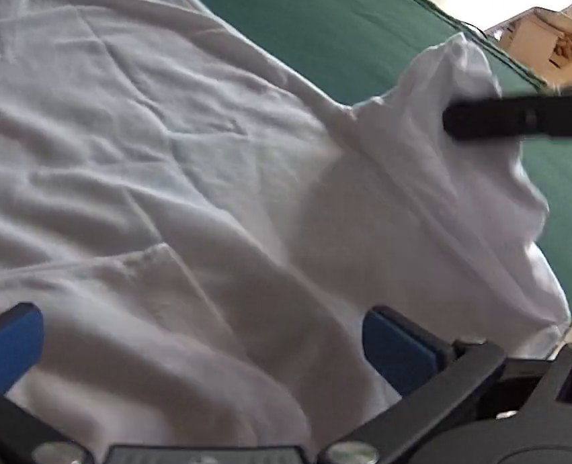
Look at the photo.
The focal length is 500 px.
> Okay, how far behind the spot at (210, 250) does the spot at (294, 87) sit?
9.2 centimeters
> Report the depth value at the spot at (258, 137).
29.7 centimeters
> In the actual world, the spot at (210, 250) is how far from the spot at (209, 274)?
1.4 centimeters
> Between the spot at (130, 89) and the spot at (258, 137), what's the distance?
9.3 centimeters
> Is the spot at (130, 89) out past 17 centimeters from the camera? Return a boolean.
true
